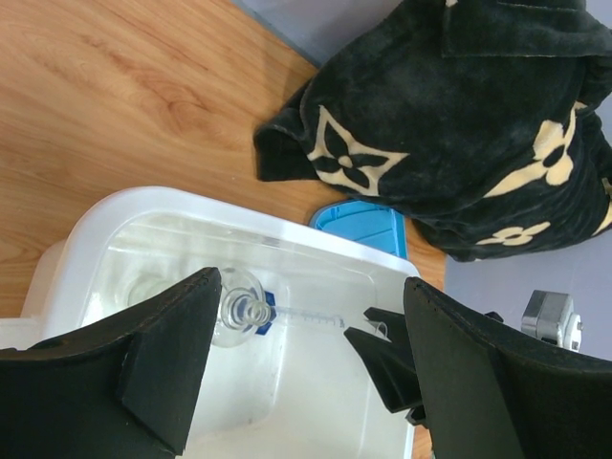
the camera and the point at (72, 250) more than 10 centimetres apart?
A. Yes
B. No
A
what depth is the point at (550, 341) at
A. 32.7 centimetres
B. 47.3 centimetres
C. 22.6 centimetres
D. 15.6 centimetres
C
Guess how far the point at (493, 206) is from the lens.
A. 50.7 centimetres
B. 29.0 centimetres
A
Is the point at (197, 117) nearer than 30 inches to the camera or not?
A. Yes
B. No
A
